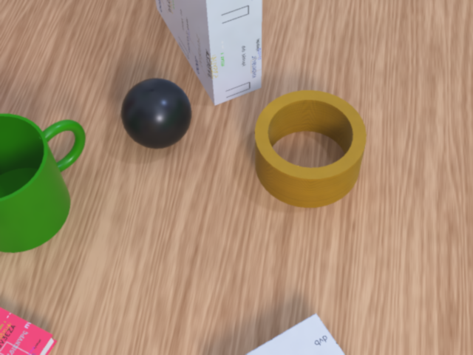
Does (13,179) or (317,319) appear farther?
(13,179)

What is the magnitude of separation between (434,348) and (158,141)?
298mm

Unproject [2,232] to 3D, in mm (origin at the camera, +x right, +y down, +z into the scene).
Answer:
(-197, 46, 581)

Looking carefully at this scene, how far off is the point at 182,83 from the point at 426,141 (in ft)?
0.83

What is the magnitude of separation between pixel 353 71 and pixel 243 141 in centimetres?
14.6

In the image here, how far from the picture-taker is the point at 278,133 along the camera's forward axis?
663mm

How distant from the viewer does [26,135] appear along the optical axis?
2.001 feet

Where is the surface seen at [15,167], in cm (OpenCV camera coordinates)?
(-21.0, -0.9, 65.4)

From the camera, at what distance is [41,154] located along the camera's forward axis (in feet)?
2.06

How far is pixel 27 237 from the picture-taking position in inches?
23.46

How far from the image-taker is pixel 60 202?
23.92 inches

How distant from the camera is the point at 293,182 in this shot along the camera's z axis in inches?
23.56

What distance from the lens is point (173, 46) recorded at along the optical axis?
745mm

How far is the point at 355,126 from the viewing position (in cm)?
61.9

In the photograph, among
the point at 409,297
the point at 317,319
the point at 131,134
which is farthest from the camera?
the point at 131,134

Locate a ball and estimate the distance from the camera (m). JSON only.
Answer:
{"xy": [156, 113], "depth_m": 0.619}

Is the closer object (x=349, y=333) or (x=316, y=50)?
(x=349, y=333)

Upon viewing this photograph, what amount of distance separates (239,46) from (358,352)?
0.966ft
